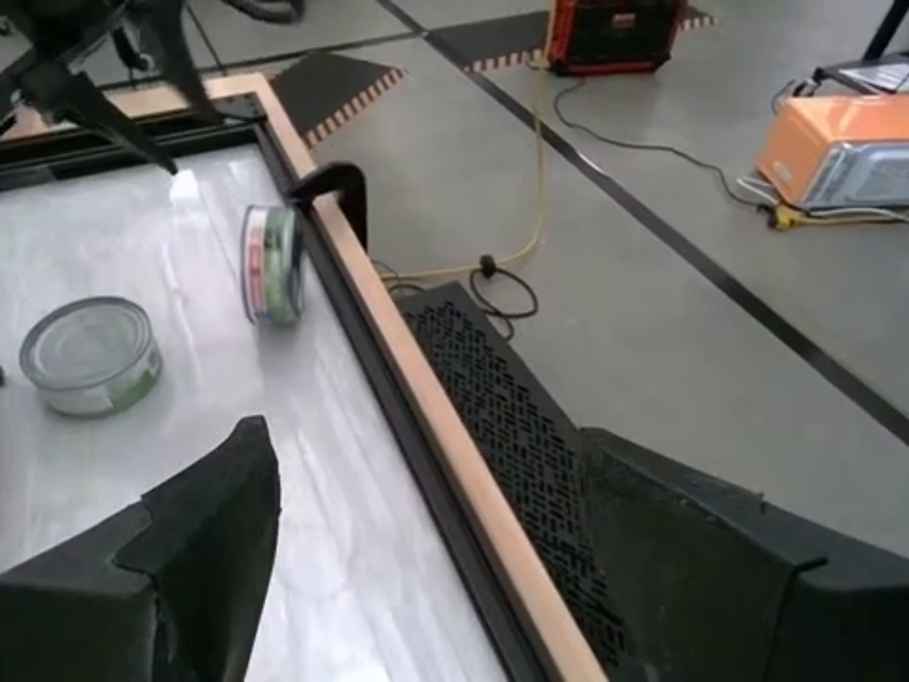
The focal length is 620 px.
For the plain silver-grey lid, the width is 8.5 cm.
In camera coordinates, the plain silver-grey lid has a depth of 40.6 cm.
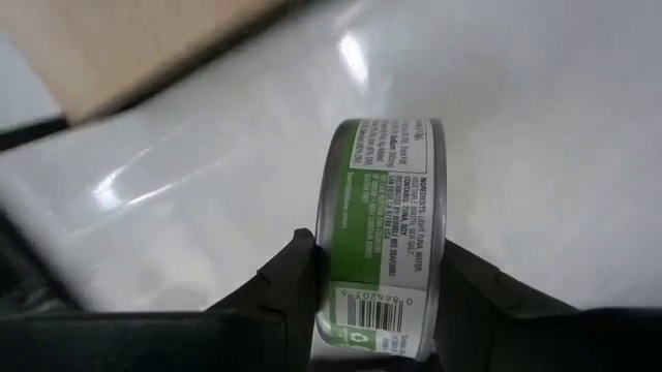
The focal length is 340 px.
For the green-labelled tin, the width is 3.3 cm.
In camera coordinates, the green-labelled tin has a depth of 8.4 cm.
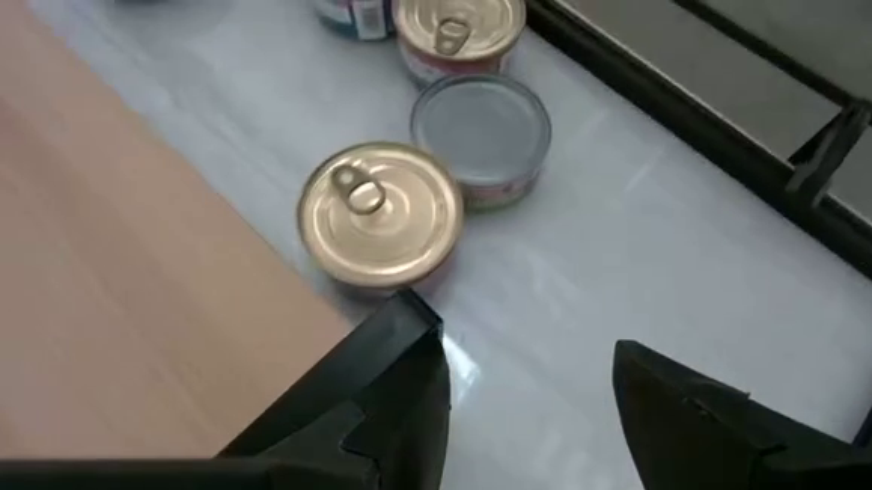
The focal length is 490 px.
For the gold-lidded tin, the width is 8.2 cm.
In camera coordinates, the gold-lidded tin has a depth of 24.7 cm.
